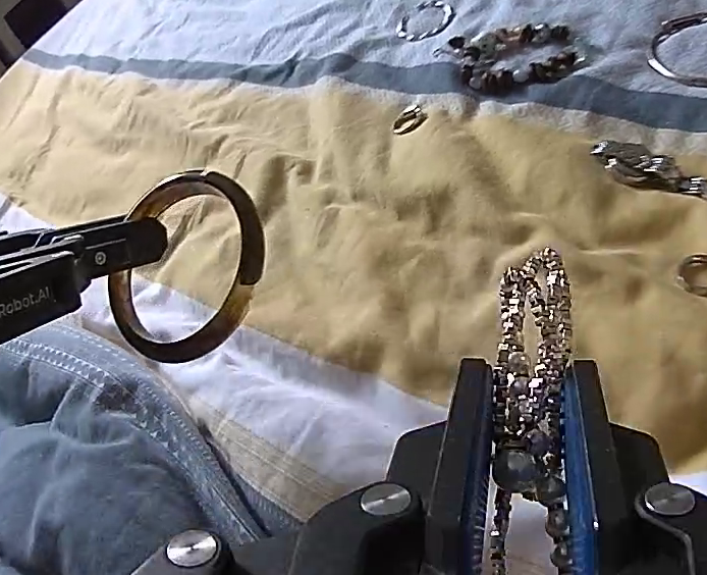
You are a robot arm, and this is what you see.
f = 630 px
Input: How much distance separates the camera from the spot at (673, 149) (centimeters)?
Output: approximately 26.3 centimeters
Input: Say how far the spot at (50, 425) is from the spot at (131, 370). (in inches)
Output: approximately 2.4 inches
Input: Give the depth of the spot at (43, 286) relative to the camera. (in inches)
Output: approximately 6.8 inches
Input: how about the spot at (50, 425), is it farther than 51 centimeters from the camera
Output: nope
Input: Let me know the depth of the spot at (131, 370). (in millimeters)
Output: approximately 308 millimeters
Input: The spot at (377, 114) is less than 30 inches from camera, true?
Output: yep
